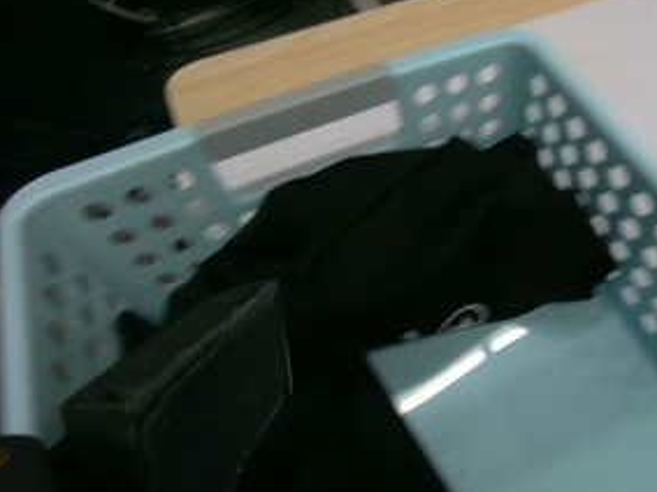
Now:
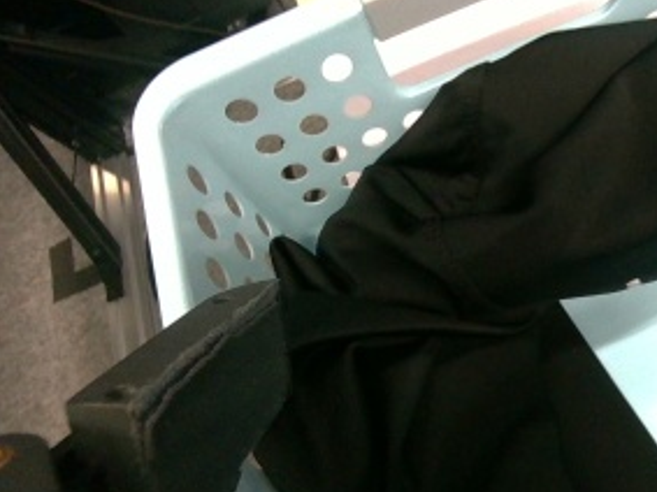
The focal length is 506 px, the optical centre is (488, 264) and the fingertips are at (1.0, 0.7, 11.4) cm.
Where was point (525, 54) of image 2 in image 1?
[330, 172]
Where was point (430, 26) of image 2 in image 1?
[258, 152]
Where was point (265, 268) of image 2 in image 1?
[110, 334]
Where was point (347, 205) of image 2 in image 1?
[188, 284]
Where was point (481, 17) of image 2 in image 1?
[297, 146]
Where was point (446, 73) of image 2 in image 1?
[270, 185]
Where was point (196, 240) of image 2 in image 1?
[42, 310]
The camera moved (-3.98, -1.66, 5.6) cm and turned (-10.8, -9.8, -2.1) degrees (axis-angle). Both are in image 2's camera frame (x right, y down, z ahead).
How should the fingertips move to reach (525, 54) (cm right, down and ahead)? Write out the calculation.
Same point in image 1: (330, 172)
Lens distortion: small
Corrected for the turn = (330, 172) rotated by (10.8, 9.8, 2.1) degrees = (421, 70)
Shift in x = 421 - 525 = -104 px
Pixels from centre = 421 - 488 = -67 px
Depth = (focal length * move right - pixels from centre * move ahead) / shift = (506 * (-3.98) - (-67) * 5.6) / (-104) = (-2013.88 - (-375.2)) / (-104) = -1638.68 / (-104) = 15.8 cm
Right of the camera = (x - centre x) * depth / focal length = (525 - 488) * 15.8 / 506 = 1.2 cm
Down from the camera = (y - centre y) * depth / focal length = (54 - 264) * 15.8 / 506 = -6.6 cm
Offset = (right, down, depth) - fingertips = (1.2, -6.6, 15.8) - (1.0, 0.7, 11.4) = (0.2, -7.3, 4.4) cm
Between the fingers? no
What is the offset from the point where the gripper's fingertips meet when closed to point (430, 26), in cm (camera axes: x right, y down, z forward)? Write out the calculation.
Same point in image 1: (258, 152)
Lens distortion: small
Corrected for the turn = (258, 152) rotated by (10.8, 9.8, 2.1) degrees = (351, 50)
Shift in x = 351 - 430 = -79 px
Pixels from centre = 351 - 488 = -137 px
Depth = (focal length * move right - pixels from centre * move ahead) / shift = (506 * (-3.98) - (-137) * 5.6) / (-79) = (-2013.88 - (-767.2)) / (-79) = -1246.68 / (-79) = 15.8 cm
Right of the camera = (x - centre x) * depth / focal length = (430 - 488) * 15.8 / 506 = -1.8 cm
Down from the camera = (y - centre y) * depth / focal length = (26 - 264) * 15.8 / 506 = -7.4 cm
Offset = (right, down, depth) - fingertips = (-1.8, -7.4, 15.8) - (1.0, 0.7, 11.4) = (-2.8, -8.1, 4.4) cm
Between the fingers? no
